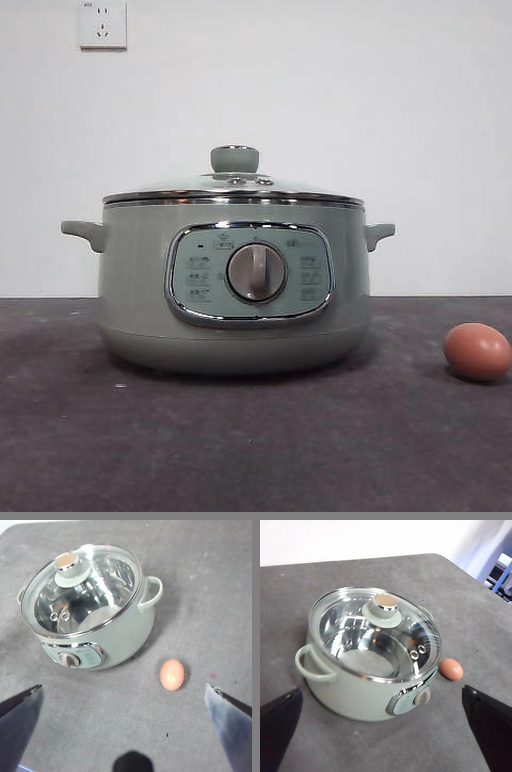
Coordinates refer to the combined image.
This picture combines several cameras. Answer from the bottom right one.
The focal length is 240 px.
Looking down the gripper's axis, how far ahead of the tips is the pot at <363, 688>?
about 18.8 cm
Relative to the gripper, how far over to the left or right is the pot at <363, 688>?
left: 2.7 cm
